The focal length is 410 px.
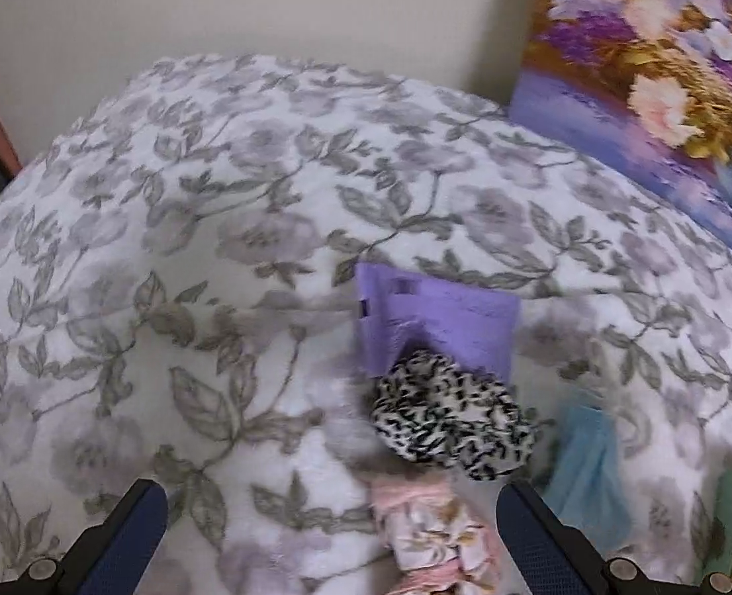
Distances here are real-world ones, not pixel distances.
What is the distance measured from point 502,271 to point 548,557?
230mm

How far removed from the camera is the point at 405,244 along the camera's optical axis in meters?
0.29

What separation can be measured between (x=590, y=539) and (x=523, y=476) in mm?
56

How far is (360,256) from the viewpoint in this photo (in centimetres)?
28.1

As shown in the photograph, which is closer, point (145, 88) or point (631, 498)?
point (631, 498)

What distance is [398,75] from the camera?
1.508 feet

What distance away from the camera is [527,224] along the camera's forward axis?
12.20 inches

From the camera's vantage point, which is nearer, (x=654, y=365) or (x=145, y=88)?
(x=654, y=365)

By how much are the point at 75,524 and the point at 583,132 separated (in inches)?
21.61

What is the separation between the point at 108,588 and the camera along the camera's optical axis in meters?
0.06

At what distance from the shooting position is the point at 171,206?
306 mm

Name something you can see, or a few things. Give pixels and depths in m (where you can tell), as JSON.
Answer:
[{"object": "flowered blanket", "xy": [133, 312], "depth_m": 0.242}, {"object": "leopard scrunchie", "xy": [454, 415], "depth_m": 0.180}, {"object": "painting", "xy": [695, 81]}]

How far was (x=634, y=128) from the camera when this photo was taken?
33.2cm

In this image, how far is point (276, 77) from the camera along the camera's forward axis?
0.43m

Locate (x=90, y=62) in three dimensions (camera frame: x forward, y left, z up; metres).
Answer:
(0.551, 0.497, 0.485)

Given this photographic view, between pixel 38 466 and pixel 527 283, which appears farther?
pixel 527 283

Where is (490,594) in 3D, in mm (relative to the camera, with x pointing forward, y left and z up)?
(151, -65, -139)

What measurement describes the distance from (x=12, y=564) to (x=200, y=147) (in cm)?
38.4
